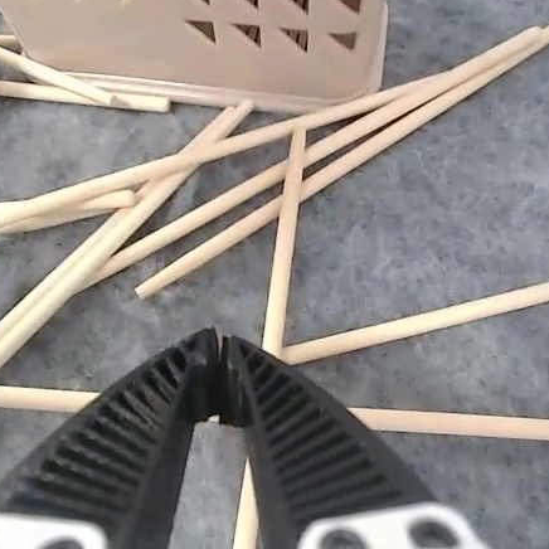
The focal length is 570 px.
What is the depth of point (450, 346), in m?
0.173
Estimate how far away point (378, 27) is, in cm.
18.8
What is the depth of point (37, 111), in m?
0.226
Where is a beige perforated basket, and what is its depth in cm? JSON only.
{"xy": [277, 25], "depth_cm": 18.5}
